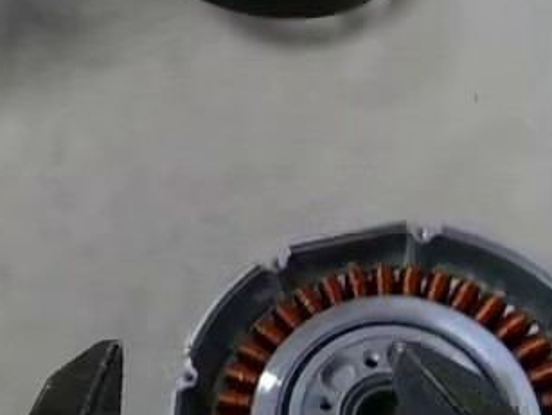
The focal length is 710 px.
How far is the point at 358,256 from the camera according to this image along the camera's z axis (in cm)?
16.5

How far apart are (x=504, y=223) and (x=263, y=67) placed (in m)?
0.084

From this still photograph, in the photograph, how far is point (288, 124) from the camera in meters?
0.206

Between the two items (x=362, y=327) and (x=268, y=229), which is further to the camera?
(x=268, y=229)

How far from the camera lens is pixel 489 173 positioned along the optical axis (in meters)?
0.189

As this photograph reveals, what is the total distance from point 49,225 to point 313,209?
2.92 inches

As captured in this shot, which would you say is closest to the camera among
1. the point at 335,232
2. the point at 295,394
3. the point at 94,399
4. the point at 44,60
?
the point at 94,399

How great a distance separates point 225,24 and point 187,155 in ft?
0.170

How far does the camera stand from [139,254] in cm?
18.8

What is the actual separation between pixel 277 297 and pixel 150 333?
0.121 ft

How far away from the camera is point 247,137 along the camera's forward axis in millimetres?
205

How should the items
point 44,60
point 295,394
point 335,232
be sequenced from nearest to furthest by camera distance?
point 295,394
point 335,232
point 44,60

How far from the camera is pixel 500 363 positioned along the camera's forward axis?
0.146 m

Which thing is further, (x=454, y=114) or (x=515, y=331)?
(x=454, y=114)

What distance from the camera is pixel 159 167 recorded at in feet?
0.666

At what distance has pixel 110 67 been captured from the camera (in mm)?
227

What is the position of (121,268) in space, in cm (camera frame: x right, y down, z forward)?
(-4.1, 1.6, 18.6)

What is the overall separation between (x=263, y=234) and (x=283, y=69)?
57 mm

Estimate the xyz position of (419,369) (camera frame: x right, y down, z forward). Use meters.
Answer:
(0.018, 0.021, 0.094)

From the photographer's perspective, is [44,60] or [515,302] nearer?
[515,302]

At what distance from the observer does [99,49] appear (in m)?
0.232

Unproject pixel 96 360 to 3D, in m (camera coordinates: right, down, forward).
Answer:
(-0.023, 0.019, 0.088)
